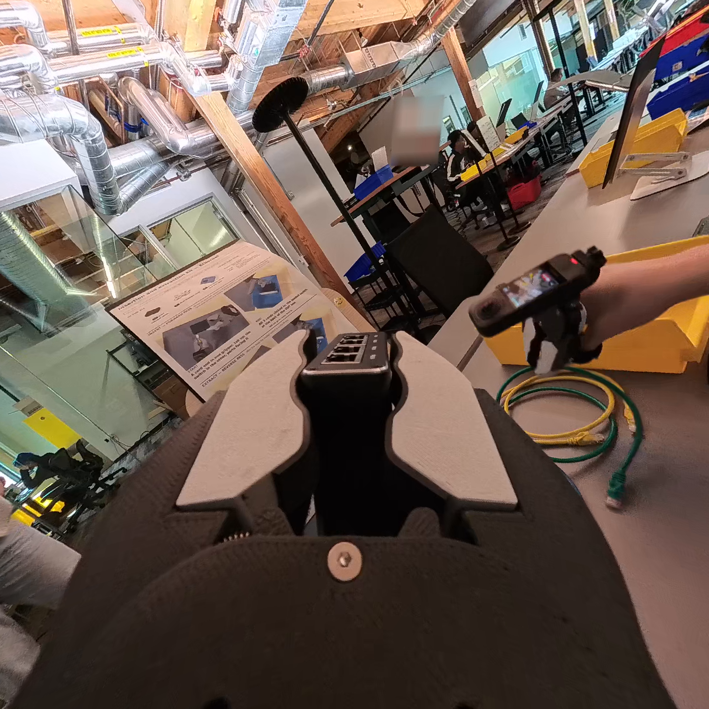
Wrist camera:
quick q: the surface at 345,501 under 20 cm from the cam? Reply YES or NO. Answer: YES.
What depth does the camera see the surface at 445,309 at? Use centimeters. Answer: About 113.6 cm.
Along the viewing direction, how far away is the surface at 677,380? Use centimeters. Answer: About 40.1 cm.
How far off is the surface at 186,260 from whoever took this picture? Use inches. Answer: About 188.7 in.
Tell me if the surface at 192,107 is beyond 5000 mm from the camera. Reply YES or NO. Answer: NO.
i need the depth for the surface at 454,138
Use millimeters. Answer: About 3863 mm.
